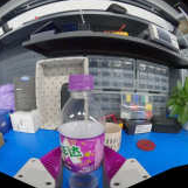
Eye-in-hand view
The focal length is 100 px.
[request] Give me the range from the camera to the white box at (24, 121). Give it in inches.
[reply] 15.4
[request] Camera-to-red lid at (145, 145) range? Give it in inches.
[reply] 13.1
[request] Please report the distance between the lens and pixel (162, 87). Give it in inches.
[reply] 22.0
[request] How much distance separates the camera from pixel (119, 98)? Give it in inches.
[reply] 21.9
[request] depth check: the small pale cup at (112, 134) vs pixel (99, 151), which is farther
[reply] small pale cup at (112, 134)
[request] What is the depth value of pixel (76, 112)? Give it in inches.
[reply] 3.8
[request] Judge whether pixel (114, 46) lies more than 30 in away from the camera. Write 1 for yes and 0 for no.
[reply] 0
